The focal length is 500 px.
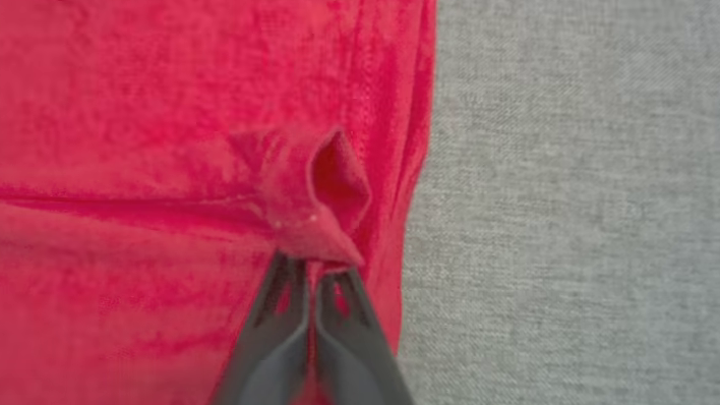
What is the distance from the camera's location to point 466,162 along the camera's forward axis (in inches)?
5.33

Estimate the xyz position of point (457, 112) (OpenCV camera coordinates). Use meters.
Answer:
(0.026, -0.024, 0.139)

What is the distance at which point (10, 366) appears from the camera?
0.114 metres

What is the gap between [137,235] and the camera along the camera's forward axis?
0.400 feet

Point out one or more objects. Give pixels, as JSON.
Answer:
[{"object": "red hem", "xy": [319, 195]}]

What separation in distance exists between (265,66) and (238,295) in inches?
2.50

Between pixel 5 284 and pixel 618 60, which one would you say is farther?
pixel 618 60

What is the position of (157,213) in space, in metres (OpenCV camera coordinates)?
(-0.053, 0.003, 0.125)

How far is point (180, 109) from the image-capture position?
0.436 feet

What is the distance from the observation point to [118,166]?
0.413ft

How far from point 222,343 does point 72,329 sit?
39mm

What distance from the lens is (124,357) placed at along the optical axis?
0.382 ft

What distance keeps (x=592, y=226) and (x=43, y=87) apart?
6.02 inches

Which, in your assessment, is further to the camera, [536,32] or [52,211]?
[536,32]

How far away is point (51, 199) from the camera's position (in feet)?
0.407

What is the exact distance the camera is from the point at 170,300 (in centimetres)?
12.0
